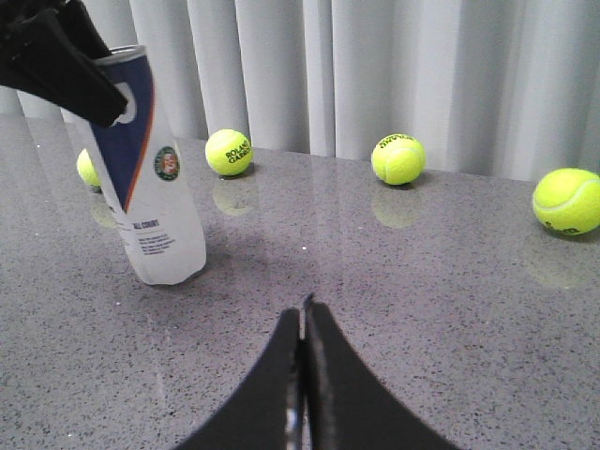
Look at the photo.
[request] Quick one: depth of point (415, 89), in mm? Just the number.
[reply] 642
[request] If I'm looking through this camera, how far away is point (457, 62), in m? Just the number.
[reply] 0.586
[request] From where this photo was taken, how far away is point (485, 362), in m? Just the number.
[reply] 0.333
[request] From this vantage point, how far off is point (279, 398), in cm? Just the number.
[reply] 7.4
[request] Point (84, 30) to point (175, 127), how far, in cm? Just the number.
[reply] 58.0
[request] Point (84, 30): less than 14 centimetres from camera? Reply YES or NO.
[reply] NO
